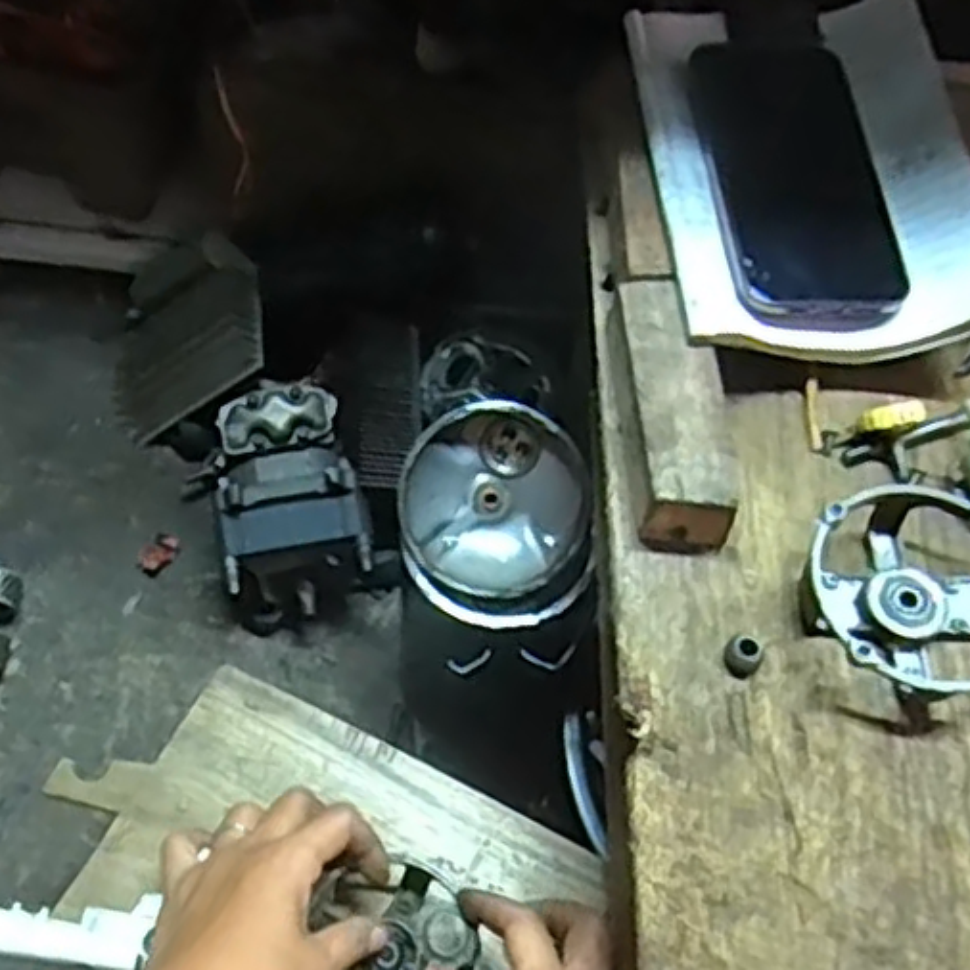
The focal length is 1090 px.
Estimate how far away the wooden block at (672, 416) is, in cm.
50.8
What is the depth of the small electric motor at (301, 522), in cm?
79.2
